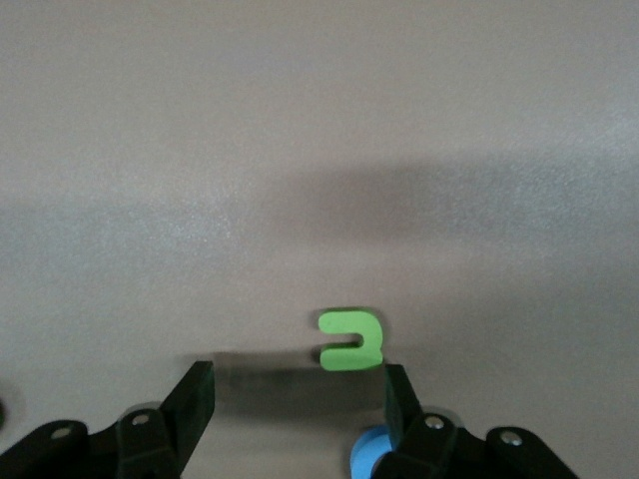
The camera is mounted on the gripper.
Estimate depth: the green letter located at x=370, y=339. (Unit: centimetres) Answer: 14.7 centimetres.
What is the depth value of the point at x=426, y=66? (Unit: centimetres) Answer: 14.6 centimetres.
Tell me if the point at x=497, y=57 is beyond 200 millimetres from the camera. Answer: No.
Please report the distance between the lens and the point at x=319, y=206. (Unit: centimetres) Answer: 15.2 centimetres.
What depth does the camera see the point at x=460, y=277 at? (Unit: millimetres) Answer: 152 millimetres.
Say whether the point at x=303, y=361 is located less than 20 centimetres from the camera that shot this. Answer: Yes.
